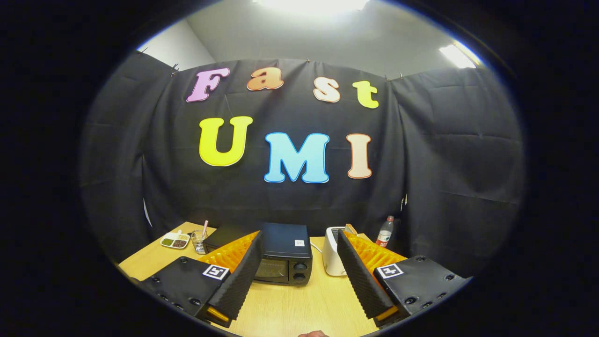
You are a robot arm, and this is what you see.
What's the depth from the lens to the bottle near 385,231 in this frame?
56.7 cm

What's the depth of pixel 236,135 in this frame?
71.7 cm

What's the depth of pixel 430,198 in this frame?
58.9 cm

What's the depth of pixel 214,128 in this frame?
68.7 cm

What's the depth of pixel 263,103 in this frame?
74.6 cm

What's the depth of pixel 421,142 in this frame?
69.0 cm

